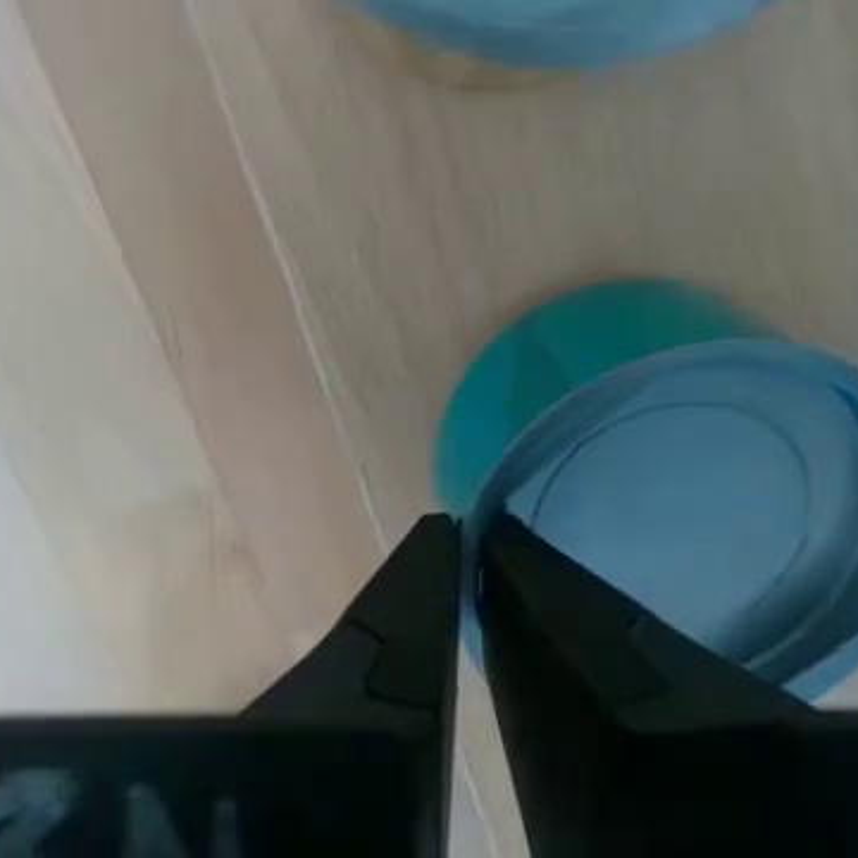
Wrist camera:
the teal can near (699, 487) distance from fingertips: 0.04 m
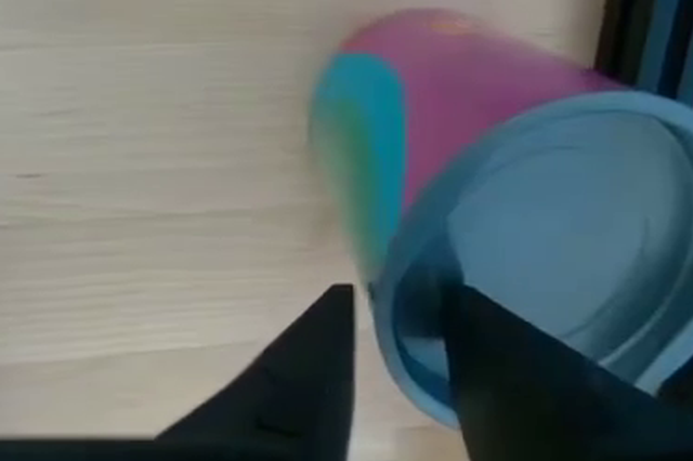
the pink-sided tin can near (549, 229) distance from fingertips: 0.03 m
